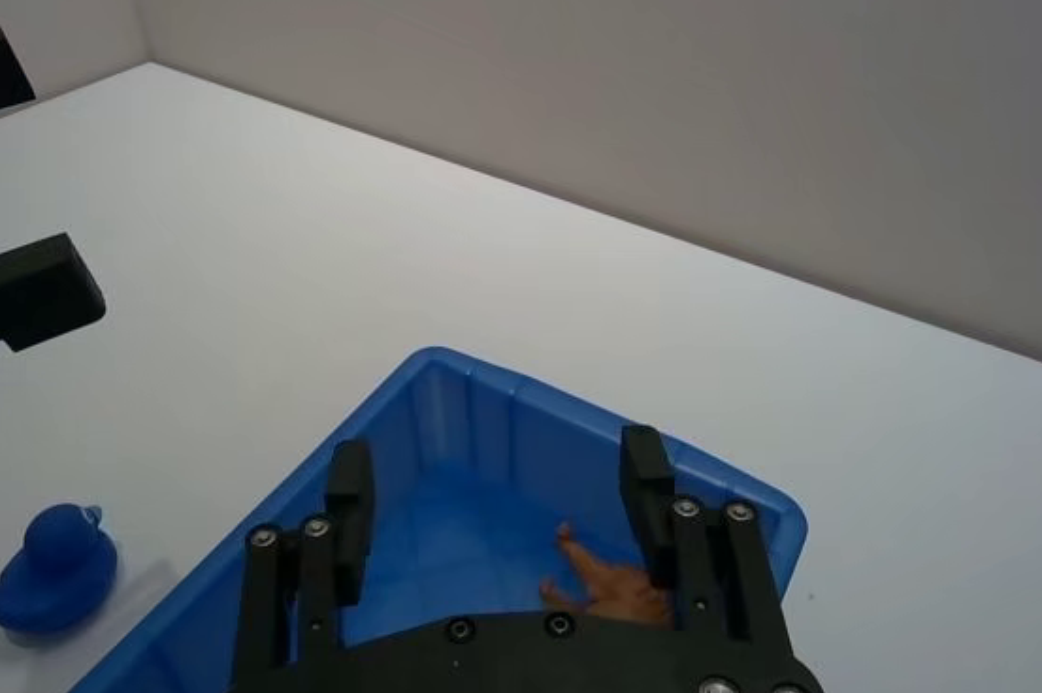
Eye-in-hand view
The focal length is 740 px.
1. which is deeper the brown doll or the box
the box
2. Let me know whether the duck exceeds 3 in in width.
nope
